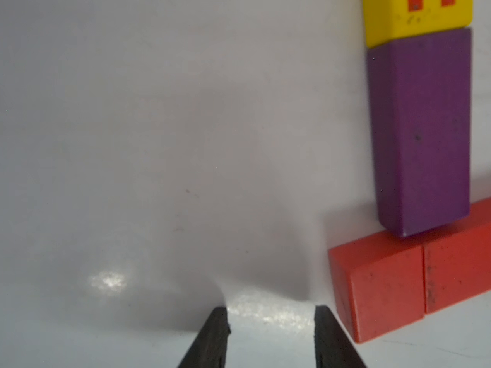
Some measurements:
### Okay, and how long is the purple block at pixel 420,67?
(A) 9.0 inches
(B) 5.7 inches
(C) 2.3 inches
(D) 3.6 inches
C

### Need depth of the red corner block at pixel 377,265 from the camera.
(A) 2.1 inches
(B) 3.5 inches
B

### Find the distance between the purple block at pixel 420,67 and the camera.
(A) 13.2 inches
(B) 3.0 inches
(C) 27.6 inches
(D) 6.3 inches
B

